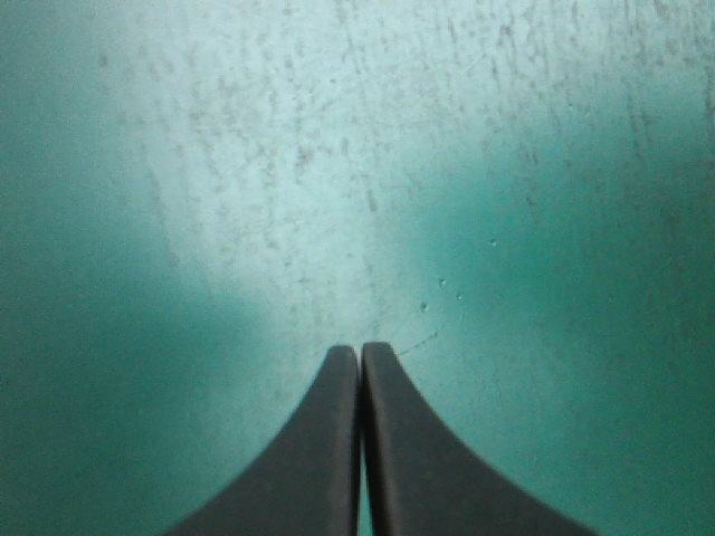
Query: Looking at this photo, is the spot at pixel x=524, y=185 or the spot at pixel x=232, y=171 farther from where the picture was taken?
Result: Looking at the spot at pixel x=524, y=185 and the spot at pixel x=232, y=171, the one further back is the spot at pixel x=524, y=185.
Query: Is the spot at pixel x=250, y=292 at a shallower depth than the spot at pixel x=294, y=447?
Result: Nope
Query: Q: distance between the spot at pixel x=524, y=185 and the spot at pixel x=250, y=292?
Result: The estimated distance from the spot at pixel x=250, y=292 to the spot at pixel x=524, y=185 is 13.0 cm.
Query: What distance separates the spot at pixel x=140, y=82 from the camera?
Result: The range from the camera to the spot at pixel x=140, y=82 is 20.0 cm.
Query: Next, the distance between the spot at pixel x=637, y=417 and the spot at pixel x=294, y=447.
Result: The estimated distance from the spot at pixel x=294, y=447 to the spot at pixel x=637, y=417 is 24.2 cm.
Query: Does the gap between the lens and the spot at pixel x=165, y=261 exceed 34 cm?
Result: Nope
Query: Can you measure the spot at pixel x=140, y=82 to the spot at pixel x=232, y=171?
Result: The spot at pixel x=140, y=82 and the spot at pixel x=232, y=171 are 4.5 cm apart.
Query: For this image, determine the depth of the spot at pixel x=637, y=417.
Result: In camera coordinates, the spot at pixel x=637, y=417 has a depth of 26.5 cm.
